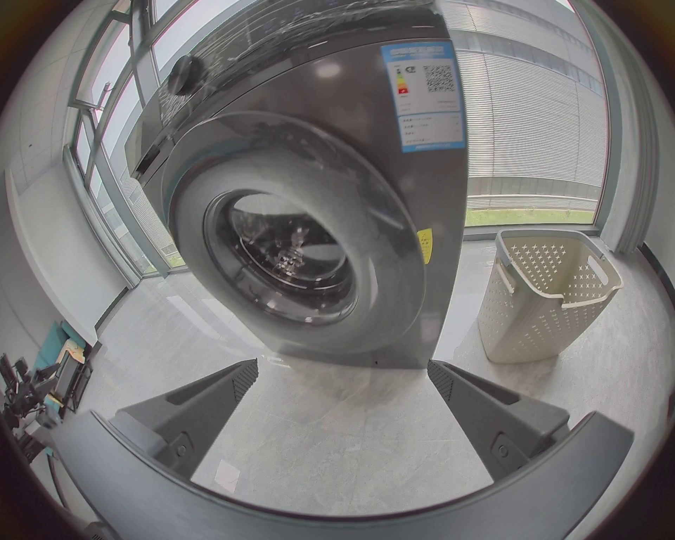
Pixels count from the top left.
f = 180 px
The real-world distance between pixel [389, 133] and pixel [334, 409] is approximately 0.67 m.
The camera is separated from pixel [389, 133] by 0.15 m.
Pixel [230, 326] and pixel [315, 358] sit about 0.58 m from each other.
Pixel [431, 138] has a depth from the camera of 0.15 m.
